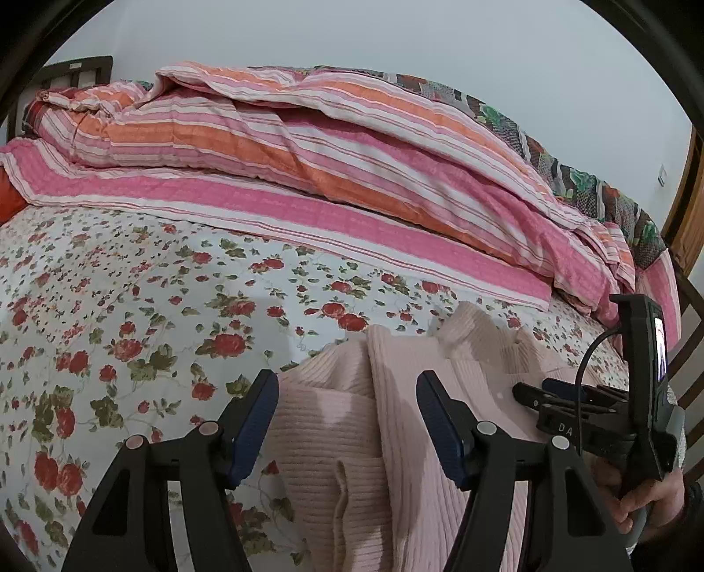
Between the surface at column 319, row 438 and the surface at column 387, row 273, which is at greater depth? The surface at column 387, row 273
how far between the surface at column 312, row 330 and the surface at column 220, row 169 301 mm
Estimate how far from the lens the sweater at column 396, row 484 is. 98 mm
